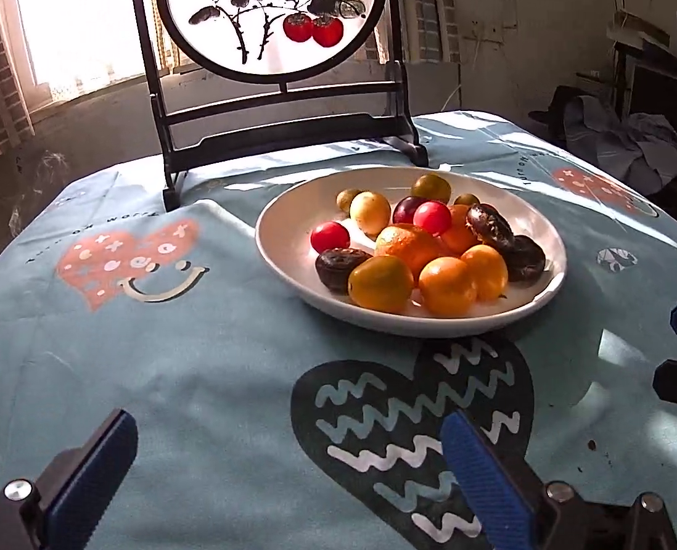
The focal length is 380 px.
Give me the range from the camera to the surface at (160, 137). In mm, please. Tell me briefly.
Looking through the camera, the surface at (160, 137) is about 431 mm away.
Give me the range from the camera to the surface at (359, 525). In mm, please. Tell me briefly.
Looking through the camera, the surface at (359, 525) is about 144 mm away.
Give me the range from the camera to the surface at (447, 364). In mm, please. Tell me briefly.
Looking through the camera, the surface at (447, 364) is about 220 mm away.
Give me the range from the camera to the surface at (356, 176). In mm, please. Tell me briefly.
Looking through the camera, the surface at (356, 176) is about 397 mm away.
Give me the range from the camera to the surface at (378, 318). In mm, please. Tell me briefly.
Looking through the camera, the surface at (378, 318) is about 205 mm away.
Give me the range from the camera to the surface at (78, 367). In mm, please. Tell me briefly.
Looking through the camera, the surface at (78, 367) is about 214 mm away.
